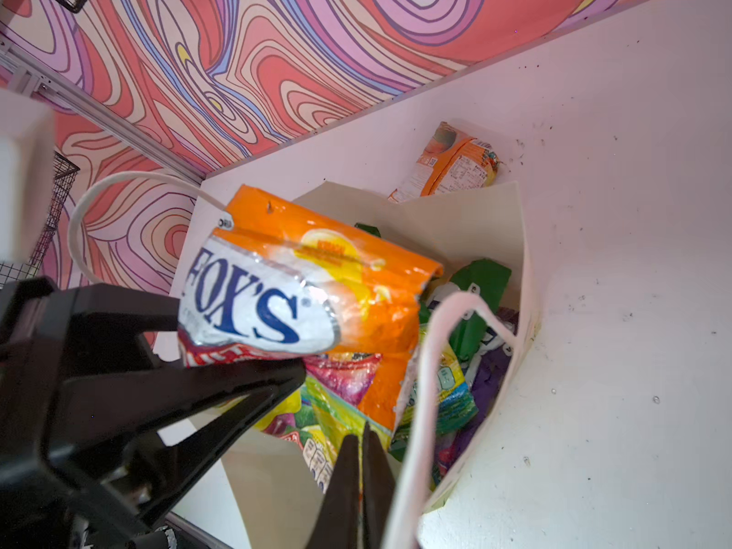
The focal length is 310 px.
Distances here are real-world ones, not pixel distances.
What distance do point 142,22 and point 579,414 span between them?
0.850 m

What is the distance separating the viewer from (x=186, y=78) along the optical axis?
625 millimetres

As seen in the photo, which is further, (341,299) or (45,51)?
(45,51)

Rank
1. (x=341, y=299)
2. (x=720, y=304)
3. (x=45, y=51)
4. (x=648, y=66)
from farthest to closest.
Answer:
(x=45, y=51)
(x=648, y=66)
(x=720, y=304)
(x=341, y=299)

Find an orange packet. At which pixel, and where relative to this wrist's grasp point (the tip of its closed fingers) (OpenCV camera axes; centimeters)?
(452, 161), offset (12.2, -19.6, 33.1)

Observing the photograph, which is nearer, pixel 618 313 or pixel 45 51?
pixel 618 313

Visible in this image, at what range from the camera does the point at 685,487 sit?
0.858 feet

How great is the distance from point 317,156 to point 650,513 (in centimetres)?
66.0

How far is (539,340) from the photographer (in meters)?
0.343

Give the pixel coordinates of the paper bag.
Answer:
(523, 284)

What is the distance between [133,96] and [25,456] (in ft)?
2.816

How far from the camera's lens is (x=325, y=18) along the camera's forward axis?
0.498 m

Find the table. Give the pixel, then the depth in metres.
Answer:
(646, 239), 0.326 metres

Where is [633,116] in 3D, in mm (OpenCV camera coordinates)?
(311, -172, 369)

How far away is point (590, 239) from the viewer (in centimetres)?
35.0

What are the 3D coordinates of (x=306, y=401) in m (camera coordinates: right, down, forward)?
(-0.028, 0.056, 0.145)

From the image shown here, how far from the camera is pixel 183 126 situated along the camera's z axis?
0.743 meters

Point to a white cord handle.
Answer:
[424, 380]

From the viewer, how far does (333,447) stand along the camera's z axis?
0.138 metres

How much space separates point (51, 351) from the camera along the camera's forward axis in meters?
0.100

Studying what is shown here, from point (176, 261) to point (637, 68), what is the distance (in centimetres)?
100.4

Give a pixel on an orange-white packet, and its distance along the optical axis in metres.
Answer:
(314,266), 0.099 metres
